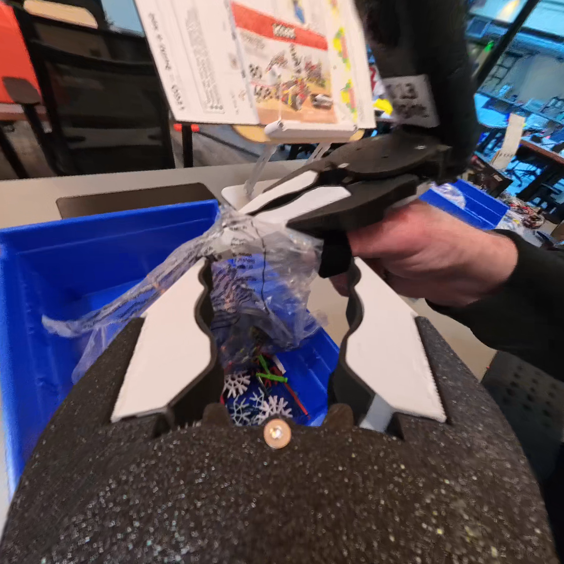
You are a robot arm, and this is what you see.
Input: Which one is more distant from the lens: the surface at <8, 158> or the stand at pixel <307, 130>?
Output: surface at <8, 158>
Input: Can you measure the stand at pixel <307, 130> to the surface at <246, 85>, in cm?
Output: 10.7
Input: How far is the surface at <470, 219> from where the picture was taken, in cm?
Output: 52.2
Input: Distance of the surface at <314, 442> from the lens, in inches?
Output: 2.0
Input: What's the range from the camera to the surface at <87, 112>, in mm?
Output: 956
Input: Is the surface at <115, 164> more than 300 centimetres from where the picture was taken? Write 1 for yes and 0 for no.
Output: 0
